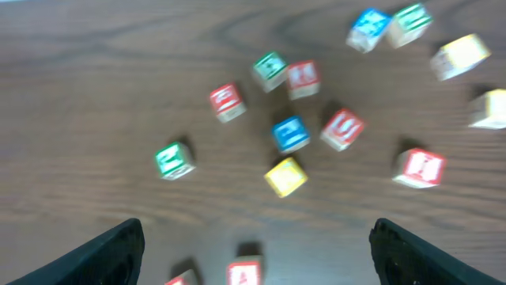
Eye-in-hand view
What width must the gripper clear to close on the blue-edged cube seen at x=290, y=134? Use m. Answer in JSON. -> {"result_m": 0.034}
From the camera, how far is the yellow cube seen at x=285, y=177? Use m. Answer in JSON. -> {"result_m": 0.269}
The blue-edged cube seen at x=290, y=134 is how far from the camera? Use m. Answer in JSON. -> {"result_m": 0.278}
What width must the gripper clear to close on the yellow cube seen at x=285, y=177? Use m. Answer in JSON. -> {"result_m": 0.035}
